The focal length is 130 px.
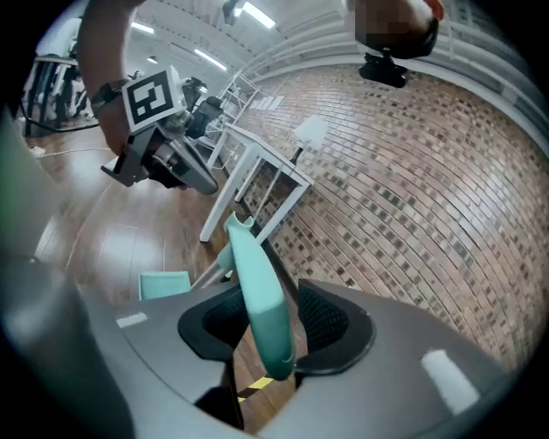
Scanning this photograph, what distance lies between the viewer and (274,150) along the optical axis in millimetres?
650

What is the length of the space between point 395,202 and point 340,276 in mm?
556

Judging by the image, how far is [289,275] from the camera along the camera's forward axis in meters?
0.96

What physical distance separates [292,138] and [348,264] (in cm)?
127.0

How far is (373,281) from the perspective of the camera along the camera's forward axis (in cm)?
59.4

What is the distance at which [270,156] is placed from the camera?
0.66 meters

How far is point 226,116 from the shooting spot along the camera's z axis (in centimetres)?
239.0

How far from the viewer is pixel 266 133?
5.194ft

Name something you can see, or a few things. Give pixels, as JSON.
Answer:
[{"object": "thick teal grip", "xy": [257, 291]}]

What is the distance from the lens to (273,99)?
5.543 ft

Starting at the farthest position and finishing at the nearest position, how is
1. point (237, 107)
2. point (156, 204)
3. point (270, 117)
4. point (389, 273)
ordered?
1. point (237, 107)
2. point (270, 117)
3. point (156, 204)
4. point (389, 273)

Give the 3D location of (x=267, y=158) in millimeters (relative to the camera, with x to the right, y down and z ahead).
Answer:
(-51, -309, 657)

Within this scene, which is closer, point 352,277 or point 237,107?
point 352,277

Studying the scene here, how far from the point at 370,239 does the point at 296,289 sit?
62.4cm

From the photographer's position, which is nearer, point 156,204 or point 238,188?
point 156,204

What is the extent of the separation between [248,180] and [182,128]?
1.42m

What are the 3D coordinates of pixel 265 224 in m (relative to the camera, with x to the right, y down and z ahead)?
(-0.110, 0.083, 1.255)

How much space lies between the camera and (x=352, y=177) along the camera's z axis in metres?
0.79
